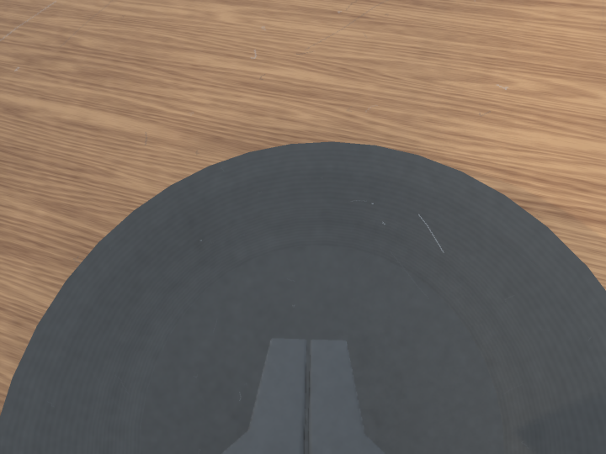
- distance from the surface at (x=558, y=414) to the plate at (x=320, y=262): 3.9 inches.
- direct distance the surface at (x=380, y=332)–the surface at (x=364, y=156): 3.1 inches.
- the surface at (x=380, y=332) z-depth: 6.1 inches.
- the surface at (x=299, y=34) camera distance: 9.6 inches.
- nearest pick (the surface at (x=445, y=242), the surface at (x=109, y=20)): The surface at (x=445, y=242).
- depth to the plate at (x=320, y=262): 6.7 inches.
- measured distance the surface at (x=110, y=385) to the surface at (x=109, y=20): 9.5 inches.
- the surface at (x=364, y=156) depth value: 7.1 inches.
